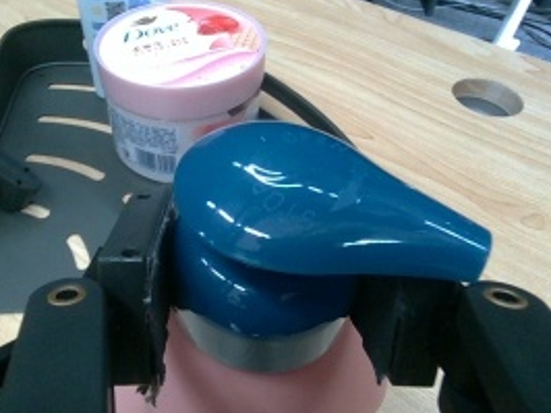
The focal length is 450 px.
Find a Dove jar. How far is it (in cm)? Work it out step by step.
Position in the image: (179, 48)
Edges: (108, 104), (264, 71)
Apparent size = √((264 - 108)² + (104 - 71)²) = 159 px
True size ≈ 8.6 cm
Distance = focal length × true size / apparent size = 450 × 8.6 / 159 = 24.3 cm
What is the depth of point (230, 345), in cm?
9.0
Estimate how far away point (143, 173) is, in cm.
27.2
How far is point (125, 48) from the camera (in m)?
0.245
